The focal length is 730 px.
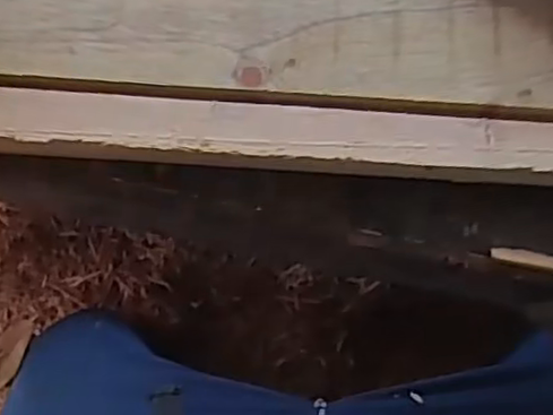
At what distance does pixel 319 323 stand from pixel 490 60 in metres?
0.43

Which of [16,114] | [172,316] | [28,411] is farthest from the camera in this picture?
[172,316]

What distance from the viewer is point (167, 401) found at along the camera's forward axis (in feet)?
1.82

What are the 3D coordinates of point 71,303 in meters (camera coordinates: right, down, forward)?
(-0.206, 0.096, 0.722)

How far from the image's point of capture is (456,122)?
0.31m

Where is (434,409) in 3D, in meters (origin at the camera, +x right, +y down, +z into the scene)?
(0.111, 0.143, 0.524)

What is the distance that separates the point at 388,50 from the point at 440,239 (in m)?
0.08

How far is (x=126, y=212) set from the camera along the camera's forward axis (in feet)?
1.02

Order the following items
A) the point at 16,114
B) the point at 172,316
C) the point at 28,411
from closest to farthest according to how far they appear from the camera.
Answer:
the point at 16,114 → the point at 28,411 → the point at 172,316

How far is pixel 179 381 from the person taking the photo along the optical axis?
1.874 feet

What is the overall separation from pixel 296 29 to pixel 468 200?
0.10m

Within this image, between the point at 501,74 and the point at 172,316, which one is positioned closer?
the point at 501,74

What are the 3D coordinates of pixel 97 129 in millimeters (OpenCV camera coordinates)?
(-72, -32, 291)

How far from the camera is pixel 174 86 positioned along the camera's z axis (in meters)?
0.30

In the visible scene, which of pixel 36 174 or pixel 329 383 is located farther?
pixel 329 383

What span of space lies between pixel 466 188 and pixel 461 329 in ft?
1.34

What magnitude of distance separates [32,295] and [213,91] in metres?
0.50

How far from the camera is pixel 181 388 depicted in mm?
565

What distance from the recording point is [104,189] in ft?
1.00

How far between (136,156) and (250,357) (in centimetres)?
47.6

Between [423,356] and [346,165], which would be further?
[423,356]

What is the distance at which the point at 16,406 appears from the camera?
57.2 cm

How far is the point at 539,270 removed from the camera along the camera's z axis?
0.31 metres
